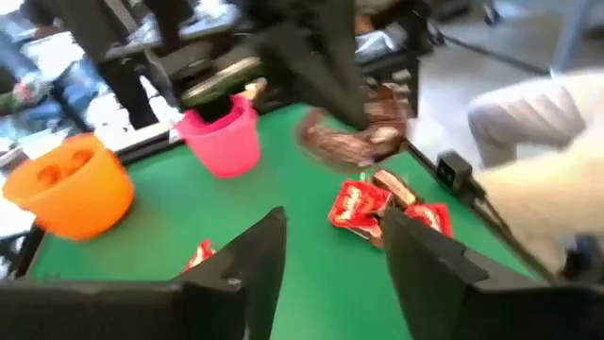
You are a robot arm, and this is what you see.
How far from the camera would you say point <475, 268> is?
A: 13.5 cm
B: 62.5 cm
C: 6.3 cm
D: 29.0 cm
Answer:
C
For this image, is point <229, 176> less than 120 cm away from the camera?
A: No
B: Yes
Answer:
B
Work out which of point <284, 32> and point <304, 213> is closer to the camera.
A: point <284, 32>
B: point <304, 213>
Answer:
A
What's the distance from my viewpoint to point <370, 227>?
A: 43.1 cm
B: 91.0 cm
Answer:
A
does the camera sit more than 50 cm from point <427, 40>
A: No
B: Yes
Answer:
B
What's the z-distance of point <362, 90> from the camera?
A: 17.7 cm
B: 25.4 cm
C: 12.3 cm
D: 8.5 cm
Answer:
A
